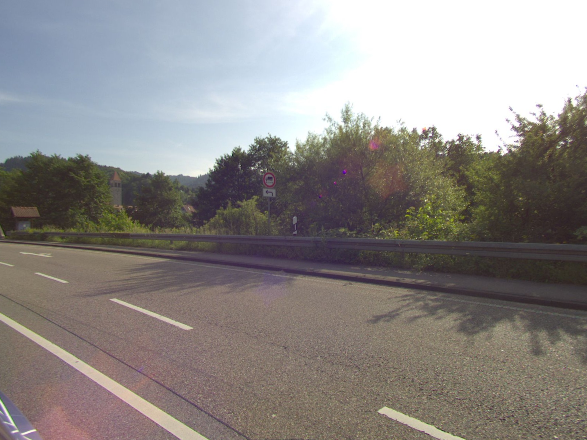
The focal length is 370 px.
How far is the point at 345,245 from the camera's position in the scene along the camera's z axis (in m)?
10.6

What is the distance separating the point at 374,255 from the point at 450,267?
2.14 metres

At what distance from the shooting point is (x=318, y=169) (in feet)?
51.5

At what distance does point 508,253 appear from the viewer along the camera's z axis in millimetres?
7635

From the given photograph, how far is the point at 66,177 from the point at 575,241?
54.1m

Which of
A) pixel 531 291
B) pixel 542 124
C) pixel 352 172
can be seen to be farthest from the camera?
pixel 352 172

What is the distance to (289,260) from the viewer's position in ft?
38.5

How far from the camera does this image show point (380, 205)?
14.6 metres

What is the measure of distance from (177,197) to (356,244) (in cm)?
4037

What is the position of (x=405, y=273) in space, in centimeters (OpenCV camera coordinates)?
(265, 123, 869)

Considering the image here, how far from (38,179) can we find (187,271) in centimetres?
4865

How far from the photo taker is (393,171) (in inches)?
625

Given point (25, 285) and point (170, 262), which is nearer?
point (25, 285)

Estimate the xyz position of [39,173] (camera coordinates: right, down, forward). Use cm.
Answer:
(-3428, -610, 4891)

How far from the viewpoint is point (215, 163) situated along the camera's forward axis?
4193 centimetres

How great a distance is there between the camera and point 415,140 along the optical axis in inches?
540

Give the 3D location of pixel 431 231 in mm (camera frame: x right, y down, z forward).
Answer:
(4044, 341, 10733)

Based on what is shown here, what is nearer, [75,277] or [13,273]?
[75,277]

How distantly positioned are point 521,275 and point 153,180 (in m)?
45.2

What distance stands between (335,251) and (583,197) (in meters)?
6.15

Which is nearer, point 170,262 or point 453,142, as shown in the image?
point 170,262

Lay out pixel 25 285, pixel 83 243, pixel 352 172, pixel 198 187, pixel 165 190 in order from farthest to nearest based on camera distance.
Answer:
pixel 165 190, pixel 198 187, pixel 83 243, pixel 352 172, pixel 25 285

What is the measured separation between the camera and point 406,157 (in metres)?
15.3
